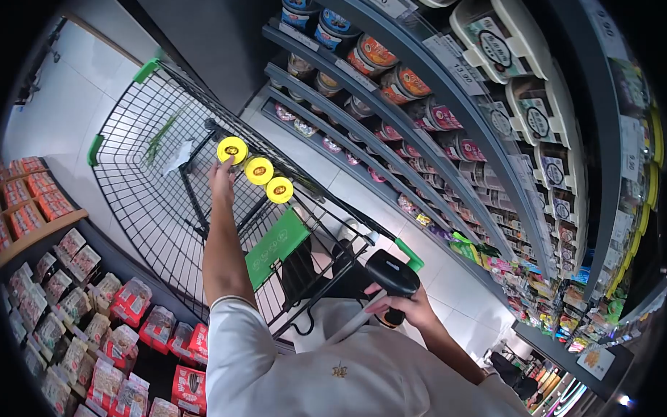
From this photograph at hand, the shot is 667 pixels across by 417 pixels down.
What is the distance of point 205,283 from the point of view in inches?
12.21

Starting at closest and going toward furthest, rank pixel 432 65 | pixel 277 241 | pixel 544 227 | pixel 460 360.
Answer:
pixel 432 65 < pixel 460 360 < pixel 544 227 < pixel 277 241

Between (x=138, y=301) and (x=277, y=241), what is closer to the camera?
(x=277, y=241)

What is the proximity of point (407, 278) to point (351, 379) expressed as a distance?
197mm

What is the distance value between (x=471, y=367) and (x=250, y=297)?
0.450 metres

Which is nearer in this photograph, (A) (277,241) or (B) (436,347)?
(B) (436,347)

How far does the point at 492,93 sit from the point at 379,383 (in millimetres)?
420

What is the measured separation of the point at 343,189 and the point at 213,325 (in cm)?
116.8

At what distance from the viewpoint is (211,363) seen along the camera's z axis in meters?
0.184

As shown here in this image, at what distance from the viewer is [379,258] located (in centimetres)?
37.8

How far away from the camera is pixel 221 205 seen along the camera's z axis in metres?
0.464

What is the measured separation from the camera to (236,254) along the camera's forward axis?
0.382 m

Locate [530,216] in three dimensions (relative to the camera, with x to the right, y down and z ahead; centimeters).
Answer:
(45.5, 1.0, 36.5)

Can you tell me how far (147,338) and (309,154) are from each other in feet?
4.723

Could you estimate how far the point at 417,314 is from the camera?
34.2 centimetres

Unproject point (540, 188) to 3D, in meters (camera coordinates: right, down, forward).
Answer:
(0.380, -0.044, 0.275)

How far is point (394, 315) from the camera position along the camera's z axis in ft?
1.341

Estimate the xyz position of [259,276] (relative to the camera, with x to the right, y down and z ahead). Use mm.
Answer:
(-211, 192, 589)

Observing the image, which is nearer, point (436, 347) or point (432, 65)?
point (432, 65)

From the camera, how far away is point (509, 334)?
300.9 centimetres

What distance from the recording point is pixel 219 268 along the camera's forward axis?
32.9cm

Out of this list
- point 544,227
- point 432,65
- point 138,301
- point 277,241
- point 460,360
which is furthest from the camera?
point 138,301

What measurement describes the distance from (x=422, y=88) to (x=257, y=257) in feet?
2.014
